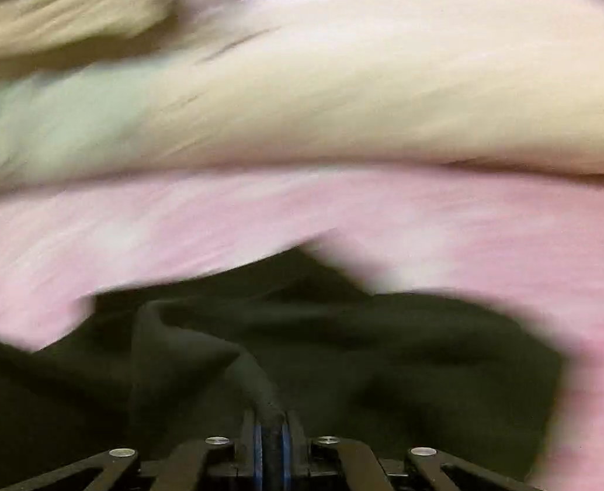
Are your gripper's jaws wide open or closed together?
Closed together
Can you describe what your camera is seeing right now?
My gripper is holding a piece of dark cloth above a pink and white patterned fabric, with a blurry cream-coloured fabric behind it.
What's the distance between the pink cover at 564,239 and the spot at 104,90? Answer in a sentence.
The spot at 104,90 lies at a distance from the pink cover at 564,239 of about 54cm.
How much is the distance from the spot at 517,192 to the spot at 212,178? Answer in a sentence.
As the crow flies, the spot at 517,192 to the spot at 212,178 is 32cm.
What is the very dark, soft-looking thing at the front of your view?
A piece of black cloth
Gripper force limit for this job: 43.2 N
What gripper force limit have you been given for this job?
43.2 N
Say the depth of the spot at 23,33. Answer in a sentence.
Relative to the camera, the spot at 23,33 sits at a depth of 51cm.
